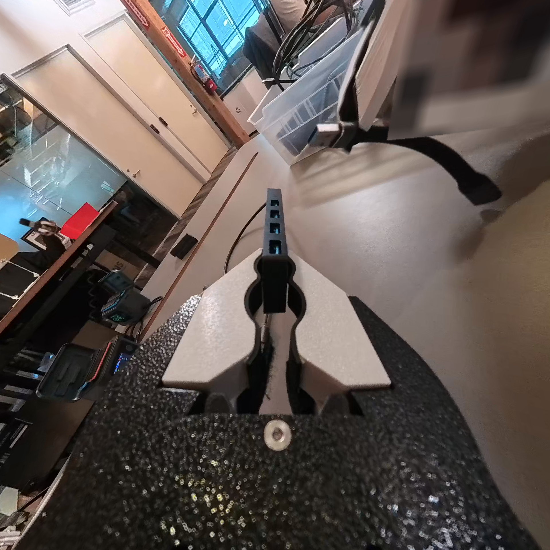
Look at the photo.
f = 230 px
Q: Find the distance between the black USB hub located at (274, 226) and the camera.
A: About 0.13 metres
Q: distance the spot at pixel (109, 516) and the black USB hub located at (274, 226)
A: About 0.11 metres
Q: How far back from the lens is the spot at pixel (298, 155)?
A: About 0.41 metres
